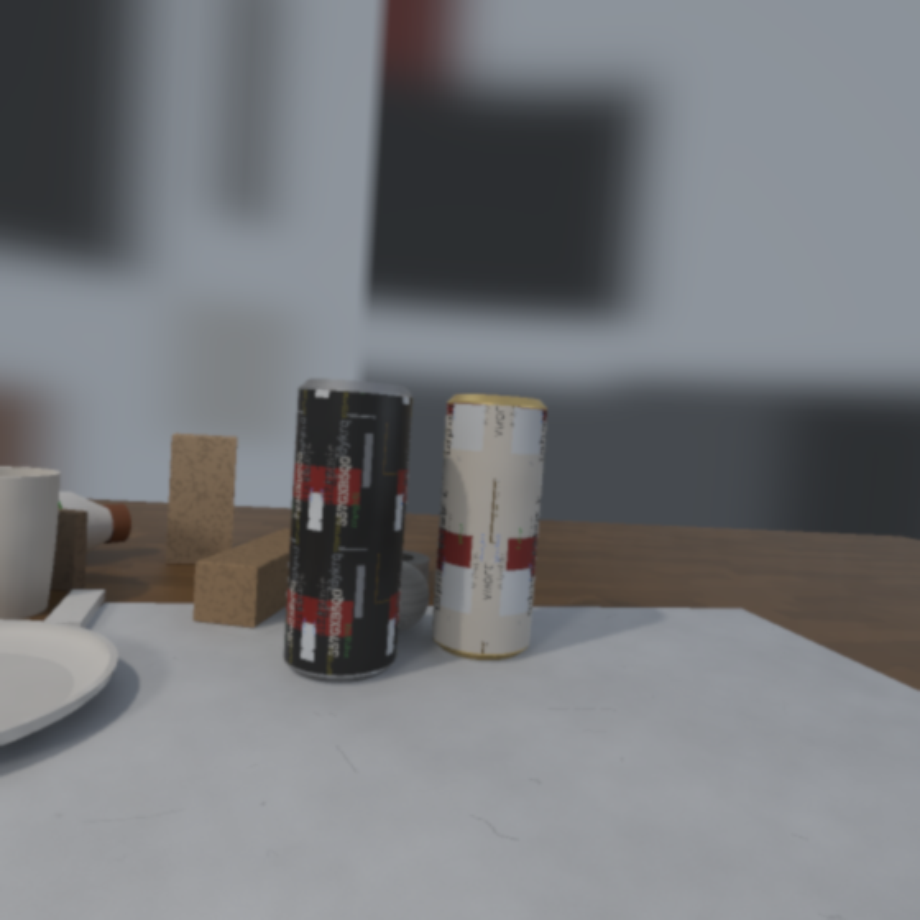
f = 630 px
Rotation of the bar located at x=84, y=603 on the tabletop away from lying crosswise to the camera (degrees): 70
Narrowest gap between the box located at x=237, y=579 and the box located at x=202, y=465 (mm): 55
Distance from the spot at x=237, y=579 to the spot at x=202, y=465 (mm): 169
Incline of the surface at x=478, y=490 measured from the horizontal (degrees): 90
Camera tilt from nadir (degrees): 87
